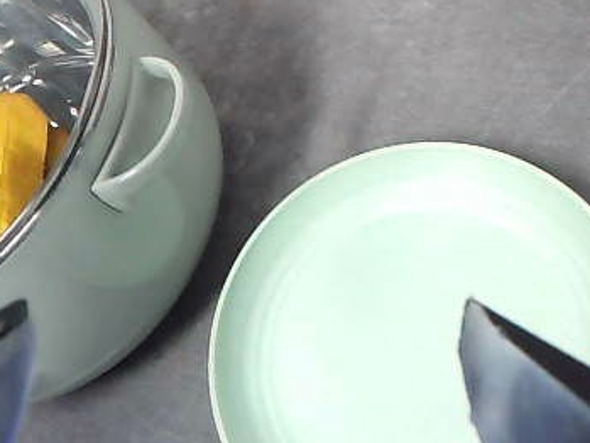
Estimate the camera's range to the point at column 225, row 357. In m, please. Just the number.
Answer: 0.390
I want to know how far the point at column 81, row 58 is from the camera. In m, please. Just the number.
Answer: 0.464
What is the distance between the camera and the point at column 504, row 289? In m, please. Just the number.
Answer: 0.365
